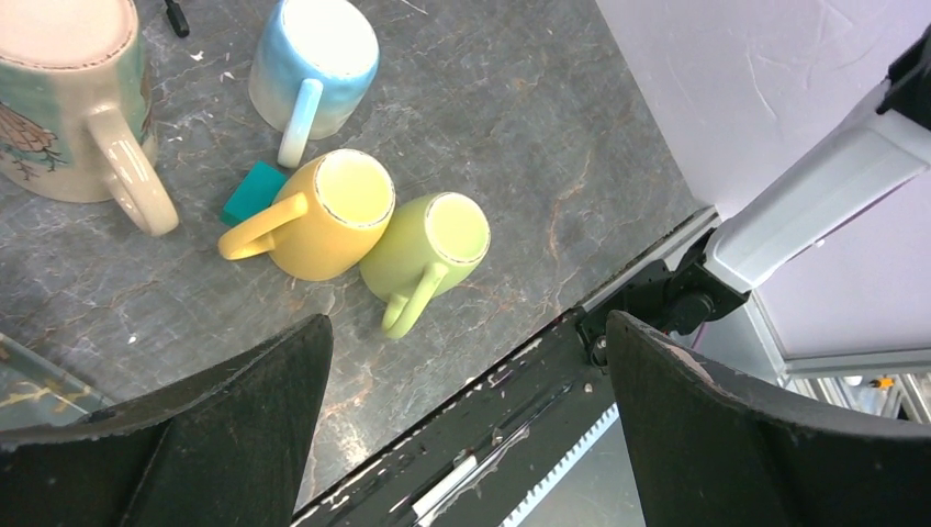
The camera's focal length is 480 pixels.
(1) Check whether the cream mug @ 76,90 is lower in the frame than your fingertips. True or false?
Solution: false
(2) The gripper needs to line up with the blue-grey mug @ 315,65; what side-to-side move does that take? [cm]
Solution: left 10.8
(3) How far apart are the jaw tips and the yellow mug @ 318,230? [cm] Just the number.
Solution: 19.4
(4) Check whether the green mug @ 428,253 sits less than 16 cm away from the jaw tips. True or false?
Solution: false
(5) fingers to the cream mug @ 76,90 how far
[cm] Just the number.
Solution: 22.1
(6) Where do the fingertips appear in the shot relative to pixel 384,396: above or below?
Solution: above
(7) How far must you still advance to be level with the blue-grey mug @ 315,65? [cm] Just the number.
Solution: 24.3
